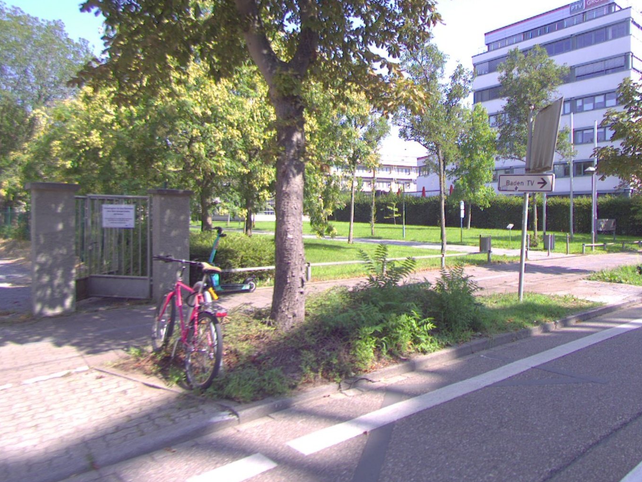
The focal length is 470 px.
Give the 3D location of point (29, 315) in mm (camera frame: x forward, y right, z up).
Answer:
(7308, -4181, -1025)

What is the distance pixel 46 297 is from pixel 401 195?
5087cm

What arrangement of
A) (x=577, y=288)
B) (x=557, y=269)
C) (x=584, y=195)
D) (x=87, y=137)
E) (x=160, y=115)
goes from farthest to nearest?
(x=584, y=195)
(x=557, y=269)
(x=87, y=137)
(x=160, y=115)
(x=577, y=288)

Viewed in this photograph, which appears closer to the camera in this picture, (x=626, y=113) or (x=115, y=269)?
(x=115, y=269)

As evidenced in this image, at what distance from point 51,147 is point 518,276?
12265mm

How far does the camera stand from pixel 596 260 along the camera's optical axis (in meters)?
15.1

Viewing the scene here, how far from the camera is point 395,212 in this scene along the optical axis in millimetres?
56557

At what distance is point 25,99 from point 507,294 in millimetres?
28865

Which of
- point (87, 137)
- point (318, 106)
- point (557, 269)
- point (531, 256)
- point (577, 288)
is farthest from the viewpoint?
point (531, 256)

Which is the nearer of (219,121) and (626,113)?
(219,121)

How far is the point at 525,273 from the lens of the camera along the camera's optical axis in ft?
38.7

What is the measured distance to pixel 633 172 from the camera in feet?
41.7

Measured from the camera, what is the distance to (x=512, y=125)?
20902 millimetres

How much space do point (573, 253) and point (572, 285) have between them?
873 cm

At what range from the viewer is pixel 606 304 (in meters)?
7.86

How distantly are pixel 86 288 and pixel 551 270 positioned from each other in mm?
11147

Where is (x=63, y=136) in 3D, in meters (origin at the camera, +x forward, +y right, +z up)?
(11.79, -6.11, 2.42)

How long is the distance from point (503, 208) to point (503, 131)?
2547 cm

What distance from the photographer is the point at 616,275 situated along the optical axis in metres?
10.9

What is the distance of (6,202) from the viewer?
1329 inches

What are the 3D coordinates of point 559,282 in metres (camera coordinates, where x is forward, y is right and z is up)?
(10.33, 5.46, -0.93)

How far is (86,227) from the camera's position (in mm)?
8877

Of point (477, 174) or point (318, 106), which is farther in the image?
point (477, 174)
